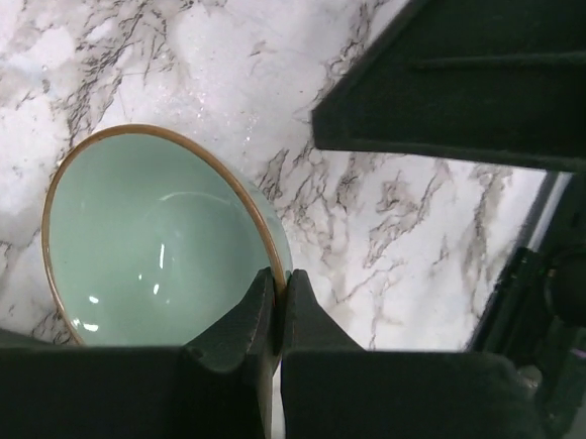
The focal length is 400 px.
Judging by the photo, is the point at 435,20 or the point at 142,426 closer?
the point at 142,426

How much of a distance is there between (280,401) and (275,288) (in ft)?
0.27

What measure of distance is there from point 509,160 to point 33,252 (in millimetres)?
234

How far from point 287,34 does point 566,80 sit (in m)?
0.21

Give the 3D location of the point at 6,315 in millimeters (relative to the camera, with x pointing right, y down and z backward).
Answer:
(-155, 52, -215)

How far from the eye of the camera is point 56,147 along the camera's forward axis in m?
0.22

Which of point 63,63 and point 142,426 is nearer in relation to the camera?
point 142,426

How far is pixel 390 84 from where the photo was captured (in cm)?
10.5

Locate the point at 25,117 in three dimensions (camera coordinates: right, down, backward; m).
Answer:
(-0.146, -0.056, -0.218)

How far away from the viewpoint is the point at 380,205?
28.8cm

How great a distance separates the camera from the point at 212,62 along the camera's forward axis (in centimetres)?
25.0

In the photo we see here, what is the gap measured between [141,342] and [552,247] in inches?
13.23

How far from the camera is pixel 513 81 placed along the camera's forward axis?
0.09 m

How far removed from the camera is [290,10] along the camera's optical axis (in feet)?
0.88

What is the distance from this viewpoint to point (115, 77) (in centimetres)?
23.3

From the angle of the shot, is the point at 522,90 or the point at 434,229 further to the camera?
the point at 434,229

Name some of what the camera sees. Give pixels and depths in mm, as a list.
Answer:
- pale teal bowl (157, 239): 179 mm

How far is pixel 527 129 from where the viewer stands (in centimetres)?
9.4
